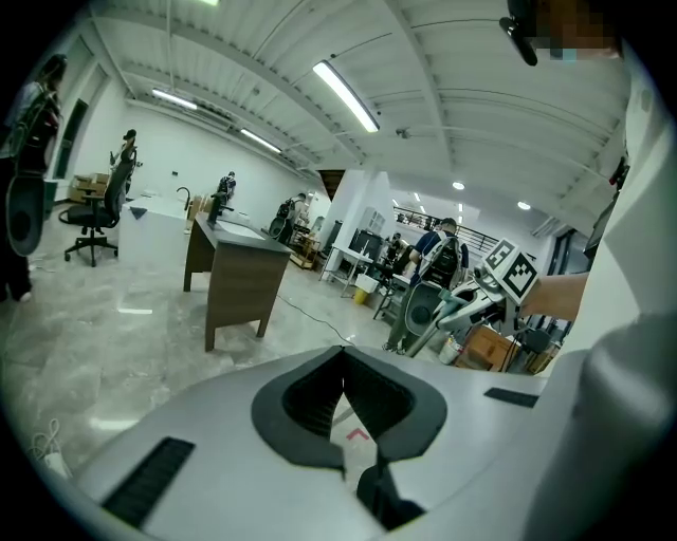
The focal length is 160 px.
Question: I'm wondering how far the spot at pixel 370,327 is from the spot at pixel 381,276.
[A] 3.04 m
[B] 6.17 m
[C] 1.50 m
[D] 12.49 m
Answer: [C] 1.50 m

Question: Between the spot at pixel 402,159 and the spot at pixel 330,135, what's the distance?
[A] 0.95 m
[B] 0.41 m
[C] 1.45 m
[D] 0.63 m
Answer: [C] 1.45 m

Question: Camera-to-spot at pixel 330,135 range?
[A] 4.83 m
[B] 2.51 m
Answer: [B] 2.51 m

